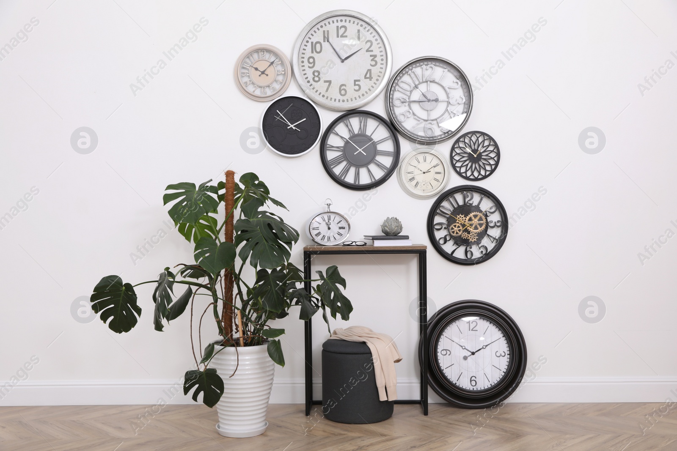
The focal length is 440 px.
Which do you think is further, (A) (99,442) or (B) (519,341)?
(B) (519,341)

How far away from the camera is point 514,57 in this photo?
9.45 ft

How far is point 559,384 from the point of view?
2787 mm

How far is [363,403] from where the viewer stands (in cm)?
241

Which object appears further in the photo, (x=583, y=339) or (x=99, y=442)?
(x=583, y=339)

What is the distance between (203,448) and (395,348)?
44.2 inches

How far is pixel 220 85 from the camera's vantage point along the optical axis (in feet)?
9.39

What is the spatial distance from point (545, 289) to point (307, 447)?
5.78 ft

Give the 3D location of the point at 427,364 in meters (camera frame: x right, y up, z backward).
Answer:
(0.55, -0.87, -2.75)

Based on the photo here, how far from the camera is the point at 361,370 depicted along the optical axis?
2416 millimetres

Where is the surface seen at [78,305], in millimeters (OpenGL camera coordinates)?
(-1662, -514, -2830)

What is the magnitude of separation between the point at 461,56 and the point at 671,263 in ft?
6.22

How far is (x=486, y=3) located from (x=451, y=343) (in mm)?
2203

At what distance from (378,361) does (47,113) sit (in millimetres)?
2603

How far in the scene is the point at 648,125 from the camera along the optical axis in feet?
9.40

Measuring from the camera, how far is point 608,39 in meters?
2.87

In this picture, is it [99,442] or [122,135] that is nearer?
[99,442]

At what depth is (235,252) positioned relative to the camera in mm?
2145

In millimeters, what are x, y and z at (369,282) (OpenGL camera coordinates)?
(199, -366, -2838)

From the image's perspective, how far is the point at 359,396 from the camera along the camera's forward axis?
2.41m

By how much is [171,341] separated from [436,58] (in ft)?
8.13
